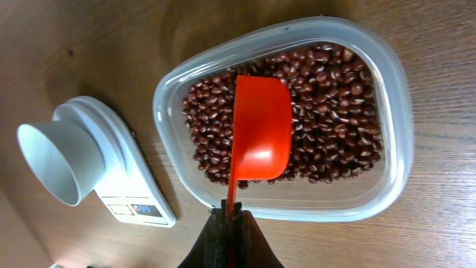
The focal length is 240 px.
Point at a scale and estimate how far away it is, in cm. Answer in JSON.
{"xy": [128, 192], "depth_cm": 36.5}
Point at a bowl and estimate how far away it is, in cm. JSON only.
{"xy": [347, 200], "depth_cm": 14.5}
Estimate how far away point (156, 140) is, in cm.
31.6
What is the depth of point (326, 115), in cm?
15.1
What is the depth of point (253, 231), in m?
0.073
